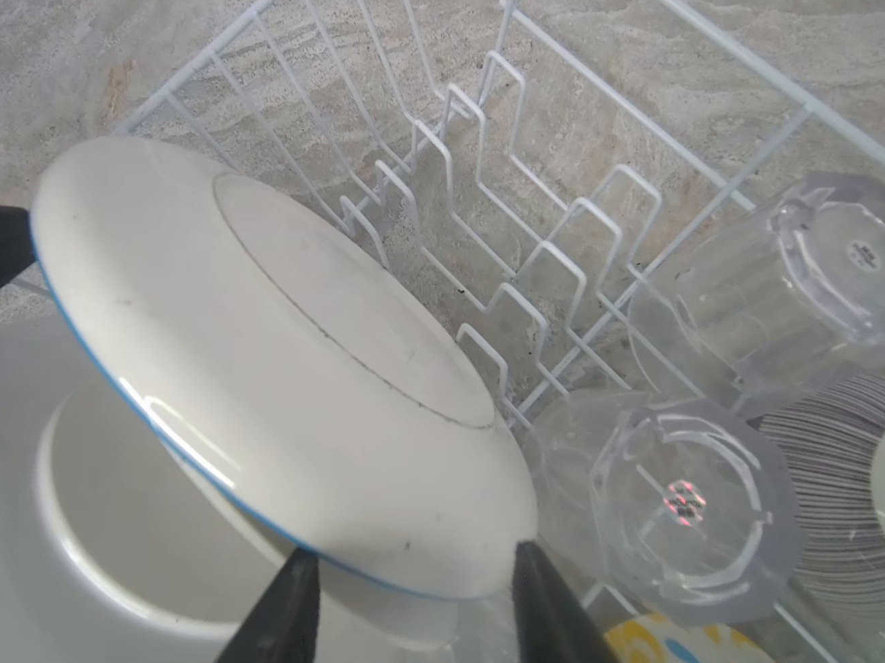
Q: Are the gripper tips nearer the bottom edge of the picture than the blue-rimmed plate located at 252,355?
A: Yes.
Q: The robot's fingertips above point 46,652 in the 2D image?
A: Yes.
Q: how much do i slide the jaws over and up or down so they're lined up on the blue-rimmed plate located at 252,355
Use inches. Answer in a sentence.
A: Correction is 1.3 inches left and 1.4 inches up.
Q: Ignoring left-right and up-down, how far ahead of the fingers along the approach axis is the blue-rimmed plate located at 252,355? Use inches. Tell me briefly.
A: 0.8 inches.
